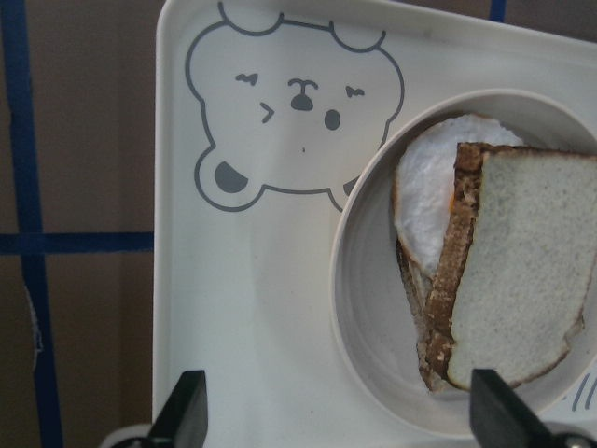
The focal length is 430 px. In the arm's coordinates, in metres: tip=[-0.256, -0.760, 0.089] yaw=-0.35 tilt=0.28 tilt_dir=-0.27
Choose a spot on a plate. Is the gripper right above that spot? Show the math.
Plate: pixel (374, 327)
Where the gripper would land: (285, 319)
Gap right in the image ≈ 0.053 m
Gap up in the image ≈ -0.011 m
Image right, in the arm's axes = (cos(yaw), sin(yaw)) = (cos(-0.35), sin(-0.35)) = (0.939, -0.343)
Image up, in the arm's axes = (-sin(yaw), cos(yaw)) = (0.343, 0.939)
Move = gap right * image right + gap up * image up = 0.053 * (0.939, -0.343) + (-0.011) * (0.343, 0.939) = (0.046, -0.029) m
New position = tip + move = (-0.256, -0.760) + (0.046, -0.029) = (-0.210, -0.789) m
Length of the move = sqrt(0.046^2 + (-0.029)^2) = 0.054 m
Lined up (within 0.02 m)? 0.054 >= 0.02, so no
